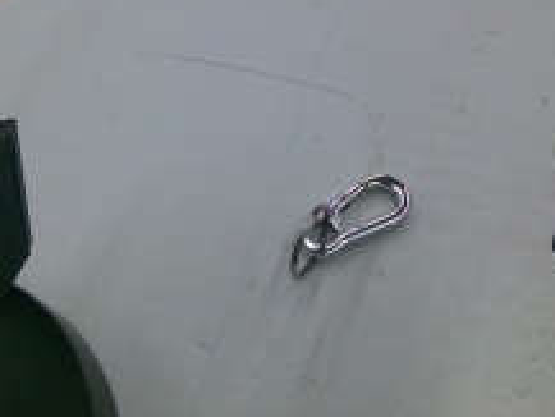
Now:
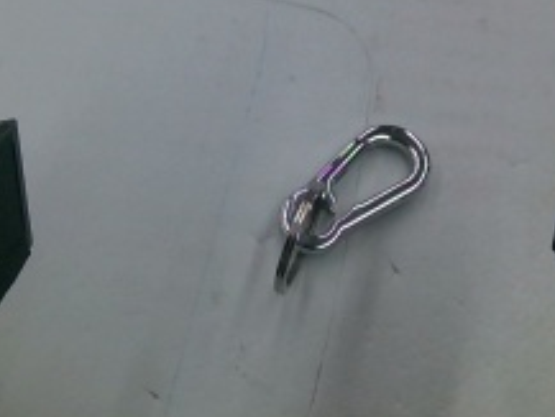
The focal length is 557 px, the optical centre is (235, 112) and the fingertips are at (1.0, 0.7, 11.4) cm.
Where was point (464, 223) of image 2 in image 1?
[434, 247]
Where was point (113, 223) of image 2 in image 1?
[182, 231]
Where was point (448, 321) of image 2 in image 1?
[416, 313]
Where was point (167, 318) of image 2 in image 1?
[216, 296]
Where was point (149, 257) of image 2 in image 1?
[206, 254]
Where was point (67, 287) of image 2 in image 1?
[147, 271]
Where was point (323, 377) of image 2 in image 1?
[322, 343]
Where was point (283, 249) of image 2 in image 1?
[300, 254]
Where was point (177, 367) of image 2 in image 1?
[221, 329]
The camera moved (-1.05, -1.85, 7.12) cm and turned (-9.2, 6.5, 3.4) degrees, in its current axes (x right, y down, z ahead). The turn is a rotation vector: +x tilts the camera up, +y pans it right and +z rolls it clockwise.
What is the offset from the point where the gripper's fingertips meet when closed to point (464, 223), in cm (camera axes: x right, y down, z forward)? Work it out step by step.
In image 1: (434, 247)
Lens distortion: small
Without the rotation = (434, 247) rotated by (9.2, -6.5, -3.4) degrees = (366, 143)
Shift in x = 366 - 464 = -98 px
Pixels from centre = 366 - 235 = 131 px
Depth = (focal length * move right - pixels from centre * move ahead) / shift = (557 * (-1.05) - 131 * 7.12) / (-98) = (-584.85 - 932.72) / (-98) = -1517.57 / (-98) = 15.5 cm
Right of the camera = (x - centre x) * depth / focal length = (464 - 235) * 15.5 / 557 = 6.4 cm
Down from the camera = (y - centre y) * depth / focal length = (223 - 112) * 15.5 / 557 = 3.1 cm
Offset = (right, down, depth) - fingertips = (6.4, 3.1, 15.5) - (1.0, 0.7, 11.4) = (5.4, 2.4, 4.1) cm
Would the fingertips close on that exact spot? no
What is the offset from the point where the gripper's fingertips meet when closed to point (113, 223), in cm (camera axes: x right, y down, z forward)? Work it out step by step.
In image 1: (182, 231)
Lens distortion: small
Without the rotation = (182, 231) rotated by (9.2, -6.5, -3.4) degrees = (124, 146)
Shift in y = 146 - 223 = -77 px
Pixels from centre = 146 - 112 = 34 px
Depth = (focal length * move down - pixels from centre * move ahead) / shift = (557 * (-1.85) - 34 * 7.12) / (-77) = (-1030.45 - 242.08) / (-77) = -1272.53 / (-77) = 16.5 cm
Right of the camera = (x - centre x) * depth / focal length = (113 - 235) * 16.5 / 557 = -3.6 cm
Down from the camera = (y - centre y) * depth / focal length = (223 - 112) * 16.5 / 557 = 3.3 cm
Offset = (right, down, depth) - fingertips = (-3.6, 3.3, 16.5) - (1.0, 0.7, 11.4) = (-4.6, 2.6, 5.1) cm
Would the fingertips close on that exact spot? no
